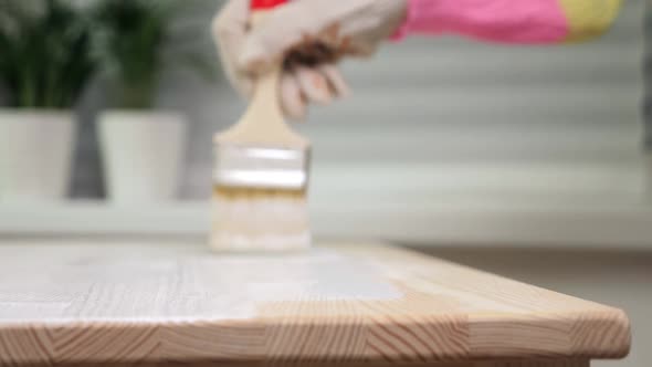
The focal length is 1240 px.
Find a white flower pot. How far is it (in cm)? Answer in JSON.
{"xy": [142, 155], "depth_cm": 140.0}
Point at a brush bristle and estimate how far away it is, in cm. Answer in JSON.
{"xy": [260, 220], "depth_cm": 105.3}
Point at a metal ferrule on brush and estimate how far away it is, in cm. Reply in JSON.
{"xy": [261, 167], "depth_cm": 104.9}
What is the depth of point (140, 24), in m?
1.416
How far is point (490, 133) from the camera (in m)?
1.470
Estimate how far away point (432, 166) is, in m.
1.470
